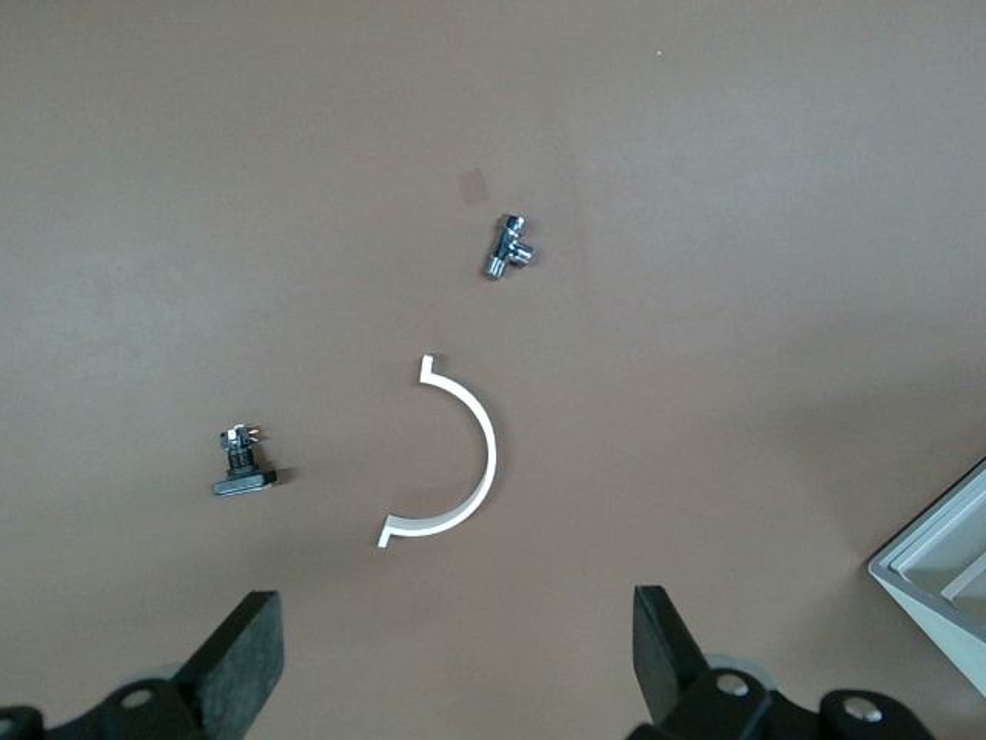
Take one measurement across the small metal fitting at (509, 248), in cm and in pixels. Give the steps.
Actual size: about 3.8 cm
Opposite edges: (493, 243), (531, 255)
Size in the image = sqrt((531 - 493)^2 + (255 - 243)^2) = 40 px
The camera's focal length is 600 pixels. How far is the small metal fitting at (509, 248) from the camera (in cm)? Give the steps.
Distance = focal length * actual size / size in the image = 600 * 3.8 / 40 = 57.0 cm
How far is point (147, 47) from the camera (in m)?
0.538
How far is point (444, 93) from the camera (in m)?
0.553
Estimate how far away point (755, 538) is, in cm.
62.2
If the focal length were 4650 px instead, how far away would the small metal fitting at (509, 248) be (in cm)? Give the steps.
Distance = focal length * actual size / size in the image = 4650 * 3.8 / 40 = 441.8 cm
